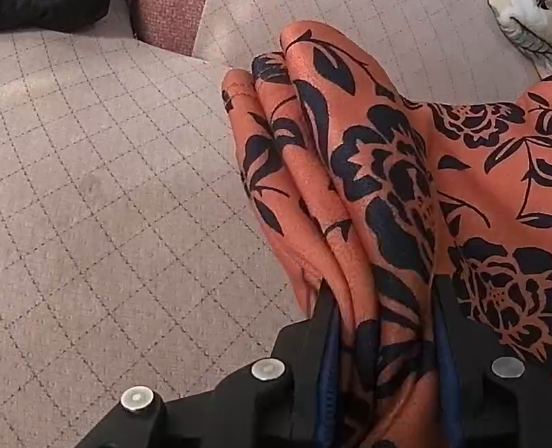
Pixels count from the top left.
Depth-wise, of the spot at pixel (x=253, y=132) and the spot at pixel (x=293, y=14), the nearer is the spot at pixel (x=253, y=132).
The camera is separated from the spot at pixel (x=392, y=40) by 0.553 m.
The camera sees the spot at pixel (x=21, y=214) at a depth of 0.277 m.
